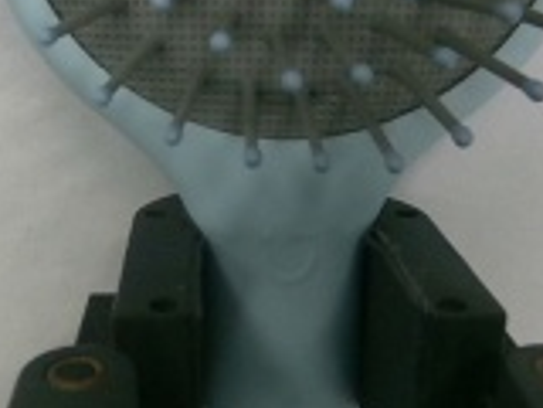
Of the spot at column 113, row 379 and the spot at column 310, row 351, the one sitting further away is the spot at column 310, row 351.
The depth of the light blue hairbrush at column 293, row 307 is three inches.
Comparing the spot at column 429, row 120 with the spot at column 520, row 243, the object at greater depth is the spot at column 520, row 243.
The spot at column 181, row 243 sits three inches from the camera.
